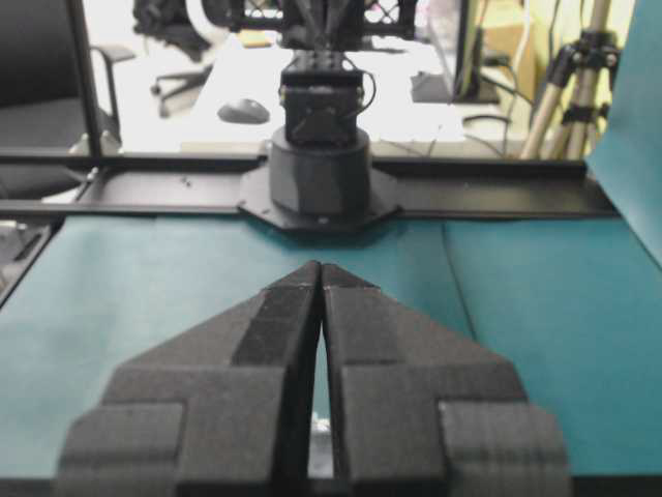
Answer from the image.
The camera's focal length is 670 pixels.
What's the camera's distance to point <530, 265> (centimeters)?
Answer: 71.8 cm
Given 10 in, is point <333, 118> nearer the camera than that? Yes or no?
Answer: no
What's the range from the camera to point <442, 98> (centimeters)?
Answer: 134.5 cm
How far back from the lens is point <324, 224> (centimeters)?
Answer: 72.5 cm
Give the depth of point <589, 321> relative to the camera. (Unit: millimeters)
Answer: 637 mm
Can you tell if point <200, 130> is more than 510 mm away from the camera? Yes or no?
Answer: yes
